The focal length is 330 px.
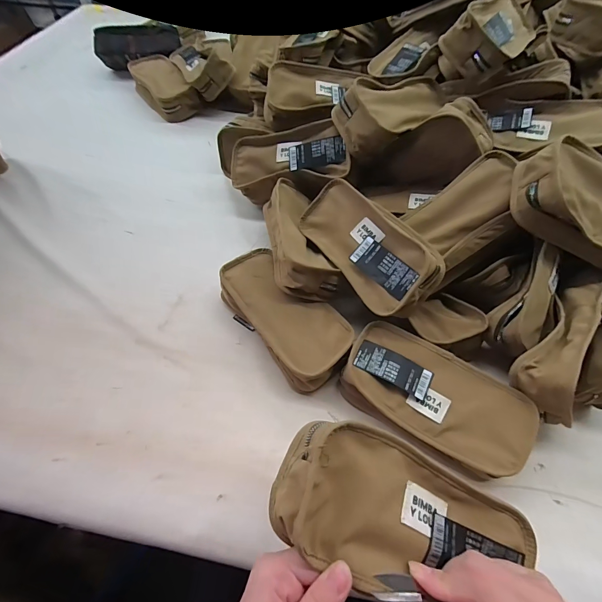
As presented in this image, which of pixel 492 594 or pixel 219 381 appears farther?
pixel 219 381

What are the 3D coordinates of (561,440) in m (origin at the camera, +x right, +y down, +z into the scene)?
(0.283, 0.152, 0.361)

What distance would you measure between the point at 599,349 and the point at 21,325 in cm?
69.2

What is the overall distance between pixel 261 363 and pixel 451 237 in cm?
27.3

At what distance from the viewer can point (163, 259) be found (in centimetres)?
49.4

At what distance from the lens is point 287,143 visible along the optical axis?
48.9cm

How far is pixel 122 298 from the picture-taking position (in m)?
0.455

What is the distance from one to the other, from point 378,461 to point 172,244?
42.7 cm

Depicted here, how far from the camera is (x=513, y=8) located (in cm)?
51.5

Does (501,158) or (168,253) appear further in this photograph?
(168,253)

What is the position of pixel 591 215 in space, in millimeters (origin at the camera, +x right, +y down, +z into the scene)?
(298, -88, 341)

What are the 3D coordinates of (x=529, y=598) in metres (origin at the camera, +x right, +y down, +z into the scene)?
(0.128, 0.167, 0.186)

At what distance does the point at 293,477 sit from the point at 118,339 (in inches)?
12.10

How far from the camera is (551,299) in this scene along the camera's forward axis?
0.376 m

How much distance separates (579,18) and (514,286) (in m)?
0.436

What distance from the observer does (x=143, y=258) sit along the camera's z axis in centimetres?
49.3

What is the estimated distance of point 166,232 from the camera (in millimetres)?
529

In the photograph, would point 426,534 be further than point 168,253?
No

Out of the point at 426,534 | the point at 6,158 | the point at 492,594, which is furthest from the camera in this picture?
the point at 6,158

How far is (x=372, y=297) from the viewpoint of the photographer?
37.1 centimetres

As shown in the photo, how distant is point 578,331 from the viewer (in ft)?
1.114

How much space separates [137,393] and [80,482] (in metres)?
0.095

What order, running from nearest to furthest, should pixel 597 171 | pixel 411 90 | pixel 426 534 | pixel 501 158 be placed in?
pixel 426 534 → pixel 597 171 → pixel 501 158 → pixel 411 90
